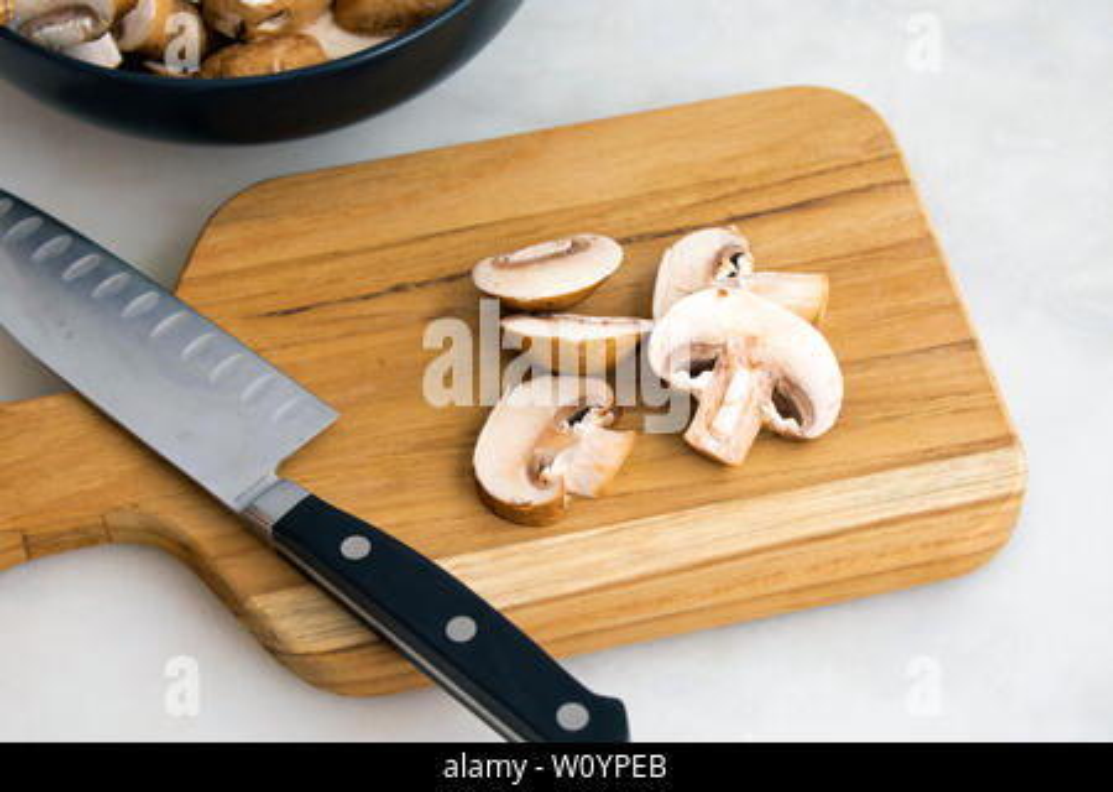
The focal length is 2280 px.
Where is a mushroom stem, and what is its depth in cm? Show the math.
Pixel: (730, 407)
Edge pixels: (716, 459), (745, 345)
Apparent size = √((745 − 716)² + (459 − 345)²) = 118 px
Actual size ≈ 3.0 cm
Depth = focal length × actual size ÷ apparent size = 2280 × 3.0 ÷ 118 = 58.0 cm
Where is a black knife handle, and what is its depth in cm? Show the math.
Pixel: (446, 629)
Edge pixels: (285, 516), (624, 741)
Apparent size = √((624 − 285)² + (741 − 516)²) = 407 px
Actual size ≈ 9.6 cm
Depth = focal length × actual size ÷ apparent size = 2280 × 9.6 ÷ 407 = 53.8 cm
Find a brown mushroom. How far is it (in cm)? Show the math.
Pixel: (745, 370)
Edge pixels: (656, 325), (837, 417)
Apparent size = √((837 − 656)² + (417 − 325)²) = 203 px
Actual size ≈ 5.2 cm
Depth = focal length × actual size ÷ apparent size = 2280 × 5.2 ÷ 203 = 58.4 cm
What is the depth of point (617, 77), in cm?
70.9
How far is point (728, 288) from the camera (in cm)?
58.9
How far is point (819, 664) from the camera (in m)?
0.577
